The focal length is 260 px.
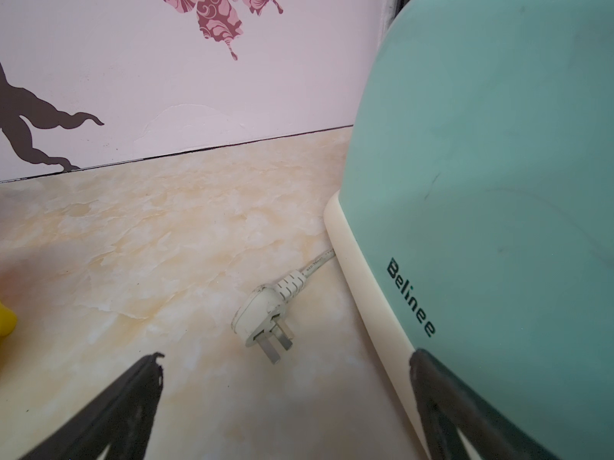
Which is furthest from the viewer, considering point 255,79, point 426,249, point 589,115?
point 255,79

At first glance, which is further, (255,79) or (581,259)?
(255,79)

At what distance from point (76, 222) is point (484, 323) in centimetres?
39.3

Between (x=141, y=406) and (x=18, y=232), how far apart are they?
0.345 metres

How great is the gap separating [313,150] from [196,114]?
210 mm

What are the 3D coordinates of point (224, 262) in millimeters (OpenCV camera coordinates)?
(-82, 29, 247)

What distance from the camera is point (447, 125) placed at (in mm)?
123

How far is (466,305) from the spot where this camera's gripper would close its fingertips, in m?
0.084

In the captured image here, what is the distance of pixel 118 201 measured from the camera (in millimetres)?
315

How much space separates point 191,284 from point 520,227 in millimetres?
229

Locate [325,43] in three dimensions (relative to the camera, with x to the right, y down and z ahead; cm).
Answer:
(3.0, -29.3, 42.9)

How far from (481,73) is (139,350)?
255mm

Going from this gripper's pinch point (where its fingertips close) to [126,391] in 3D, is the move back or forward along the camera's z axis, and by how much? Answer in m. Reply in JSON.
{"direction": "back", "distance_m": 0.023}

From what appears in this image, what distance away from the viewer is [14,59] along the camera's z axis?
311mm

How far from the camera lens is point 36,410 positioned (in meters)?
0.157

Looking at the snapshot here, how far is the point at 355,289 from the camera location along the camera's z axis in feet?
0.662

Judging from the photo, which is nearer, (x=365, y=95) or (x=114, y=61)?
(x=365, y=95)

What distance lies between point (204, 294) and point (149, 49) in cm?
36.1

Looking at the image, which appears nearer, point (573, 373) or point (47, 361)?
point (573, 373)

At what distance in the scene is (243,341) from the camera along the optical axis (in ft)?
0.598

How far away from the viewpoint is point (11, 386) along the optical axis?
6.50 inches

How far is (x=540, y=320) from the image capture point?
0.097 meters

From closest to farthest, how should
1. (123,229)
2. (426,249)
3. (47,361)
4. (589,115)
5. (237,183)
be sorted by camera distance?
(589,115)
(426,249)
(47,361)
(123,229)
(237,183)

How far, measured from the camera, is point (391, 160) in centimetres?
16.3

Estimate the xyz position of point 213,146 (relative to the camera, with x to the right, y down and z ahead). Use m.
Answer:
(-0.174, -0.144, 0.454)

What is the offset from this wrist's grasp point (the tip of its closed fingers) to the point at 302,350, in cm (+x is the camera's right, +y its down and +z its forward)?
(0.4, 3.3, 9.4)

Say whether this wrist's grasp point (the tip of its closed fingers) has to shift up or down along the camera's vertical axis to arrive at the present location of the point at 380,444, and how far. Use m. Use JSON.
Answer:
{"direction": "down", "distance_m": 0.067}
